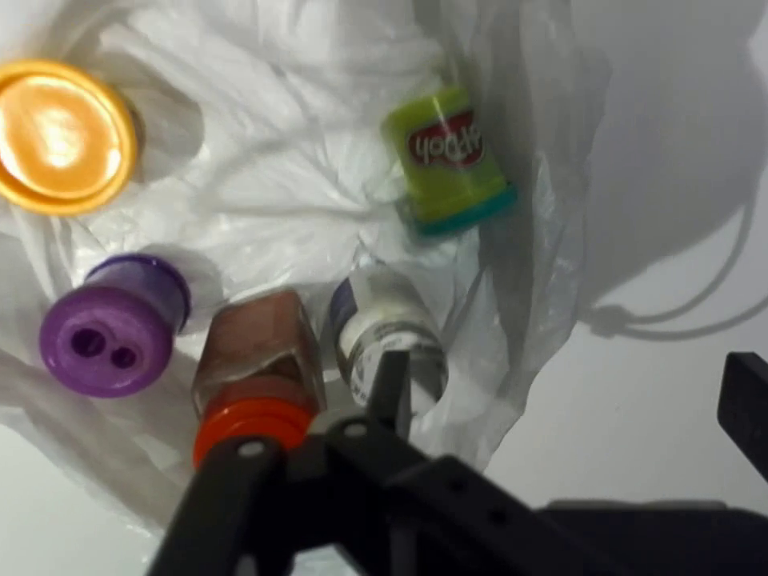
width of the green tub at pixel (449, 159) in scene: 38 mm
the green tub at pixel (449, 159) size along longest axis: 58 mm
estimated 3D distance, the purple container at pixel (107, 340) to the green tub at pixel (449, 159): 151 mm
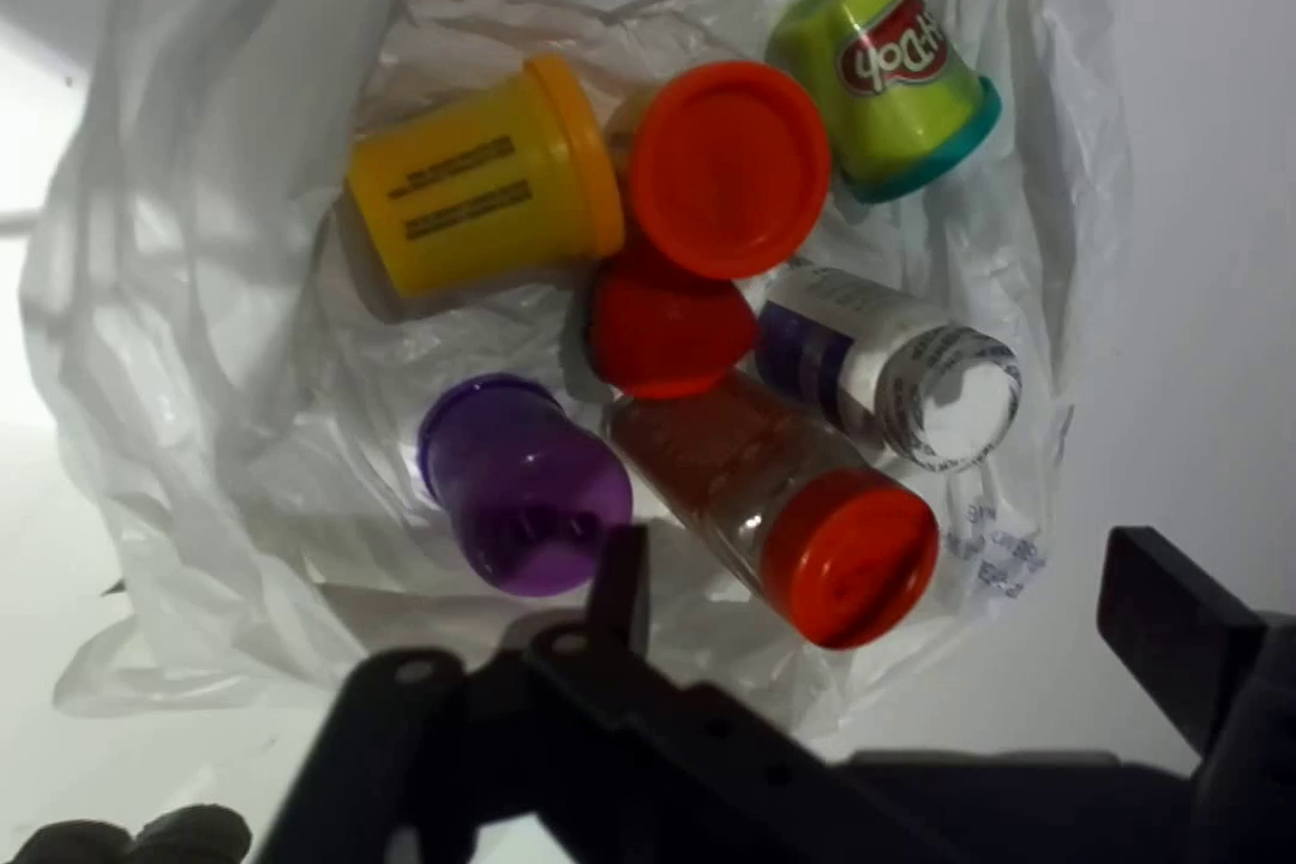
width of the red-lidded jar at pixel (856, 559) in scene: 43 mm
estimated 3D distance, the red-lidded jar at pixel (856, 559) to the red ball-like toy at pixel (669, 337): 76 mm
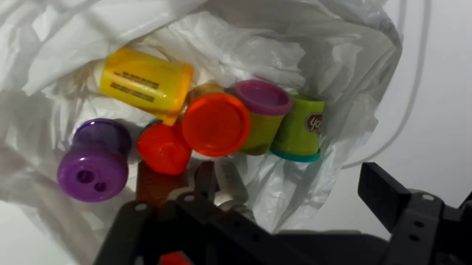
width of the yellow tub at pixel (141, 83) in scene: 38 mm
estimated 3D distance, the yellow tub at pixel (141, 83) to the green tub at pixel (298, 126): 131 mm
